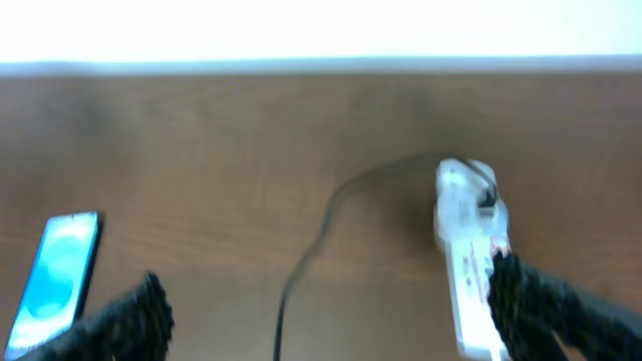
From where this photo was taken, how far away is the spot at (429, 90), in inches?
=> 19.4
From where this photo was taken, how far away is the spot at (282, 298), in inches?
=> 14.4
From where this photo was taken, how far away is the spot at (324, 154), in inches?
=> 17.8
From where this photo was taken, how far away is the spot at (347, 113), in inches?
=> 19.0
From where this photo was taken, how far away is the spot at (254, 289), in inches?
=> 14.7
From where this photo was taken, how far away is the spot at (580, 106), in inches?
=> 18.0
